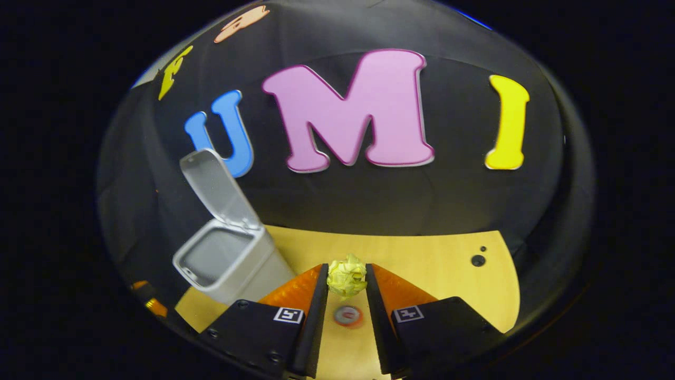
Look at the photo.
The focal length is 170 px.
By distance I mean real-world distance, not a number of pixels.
Query: Measure how far the spot at pixel 474,165 and the spot at pixel 453,239 are from each other. Tell me briefly.
Result: About 302 mm, straight-line.
Query: Is the spot at pixel 337,176 out past 260 mm from the camera?
Result: yes
Query: Of the spot at pixel 264,157 and the spot at pixel 474,165, which has the smaller depth? Tell me briefly.
Result: The spot at pixel 474,165.
Query: Which object lies further away from the lens, the spot at pixel 367,181 or the spot at pixel 295,282? Tell me briefly.
Result: The spot at pixel 367,181 lies farther out.
Query: How long would a straight line from the spot at pixel 280,234 to the spot at pixel 264,157 be? Tell me briefly.
Result: Close to 378 mm.
Query: what is distance of the spot at pixel 453,239 to the camera
Tell me briefly.
Result: About 468 mm from the camera.
Query: Give the depth of the spot at pixel 280,234 relative to the camera. Tell me briefly.
Result: Maybe 652 mm.
